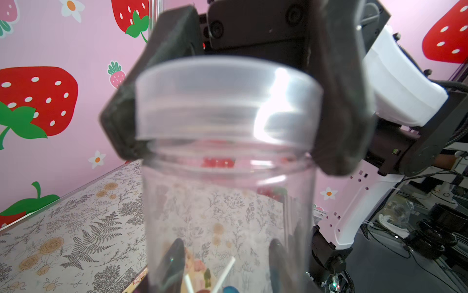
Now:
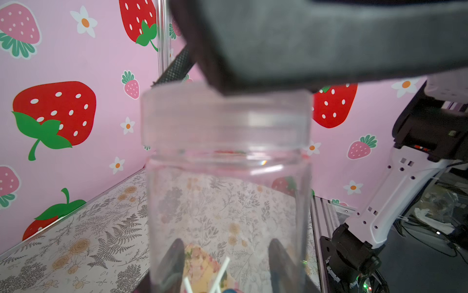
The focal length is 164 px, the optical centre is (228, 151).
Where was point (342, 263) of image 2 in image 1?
[315, 262]
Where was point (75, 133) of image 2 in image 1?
[52, 123]
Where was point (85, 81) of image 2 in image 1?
[67, 67]
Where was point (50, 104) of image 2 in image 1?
[24, 89]
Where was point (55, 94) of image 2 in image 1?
[32, 79]
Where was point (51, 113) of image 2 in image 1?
[25, 100]
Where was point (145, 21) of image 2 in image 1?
[136, 12]
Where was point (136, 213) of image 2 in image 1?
[116, 211]
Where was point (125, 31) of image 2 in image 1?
[115, 20]
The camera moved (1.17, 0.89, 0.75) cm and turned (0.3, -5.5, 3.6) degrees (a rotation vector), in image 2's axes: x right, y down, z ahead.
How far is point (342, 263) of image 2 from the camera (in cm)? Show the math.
Same point in image 1: (315, 262)
Lens distortion: small, but non-square pixels can throw off triangulation
Depth by eye ≈ 36.0 cm
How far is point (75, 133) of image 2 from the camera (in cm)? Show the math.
Same point in image 1: (52, 123)
Lens distortion: small
Without the rotation = (52, 123) rotated by (-0.3, 5.5, -3.6) degrees = (82, 136)
Disparity in x = 82 - 75 = 7 px, too small to triangulate
Depth by eye ≈ 48.0 cm
